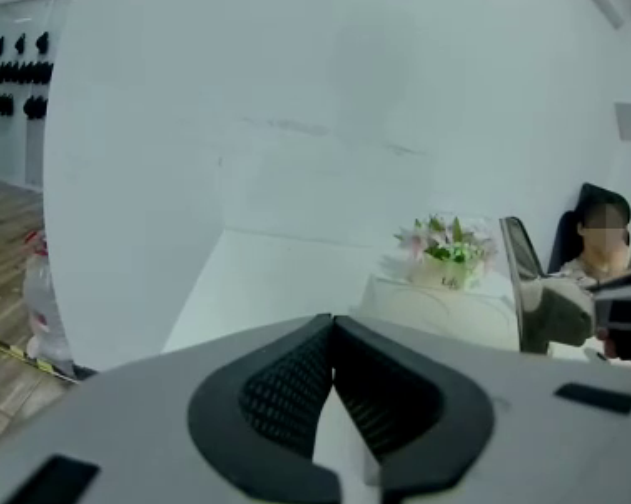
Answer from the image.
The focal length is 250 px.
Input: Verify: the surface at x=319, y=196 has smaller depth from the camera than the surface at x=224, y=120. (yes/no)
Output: no
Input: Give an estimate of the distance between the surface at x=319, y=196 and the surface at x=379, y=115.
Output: 10.4 in
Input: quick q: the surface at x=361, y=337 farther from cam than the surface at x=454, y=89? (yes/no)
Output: no
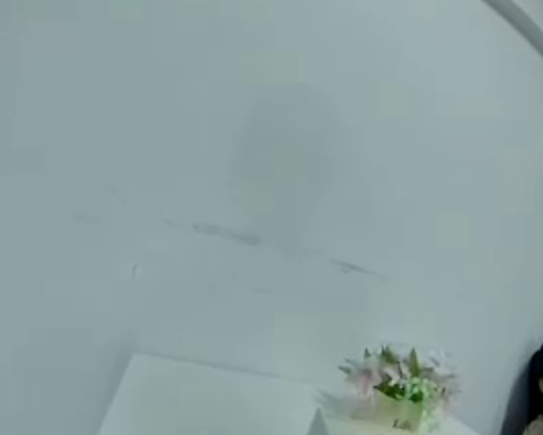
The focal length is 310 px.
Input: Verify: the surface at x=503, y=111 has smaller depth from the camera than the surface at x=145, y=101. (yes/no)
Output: no
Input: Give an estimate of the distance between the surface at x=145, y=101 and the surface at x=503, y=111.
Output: 40.7 in
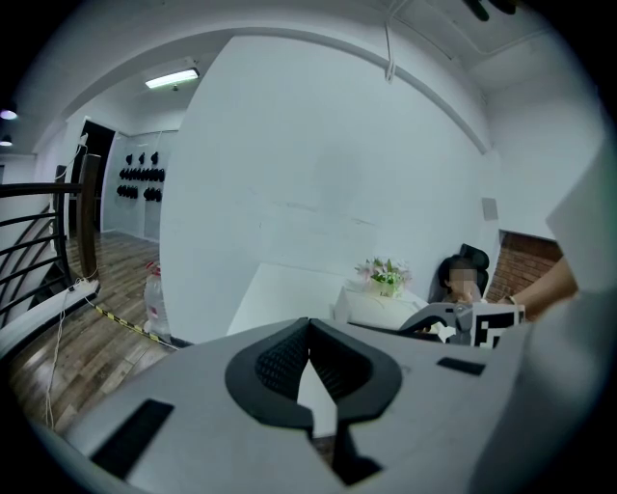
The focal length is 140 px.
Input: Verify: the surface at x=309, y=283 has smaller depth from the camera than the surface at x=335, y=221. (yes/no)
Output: yes
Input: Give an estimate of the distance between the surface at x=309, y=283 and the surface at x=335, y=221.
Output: 12.3 in
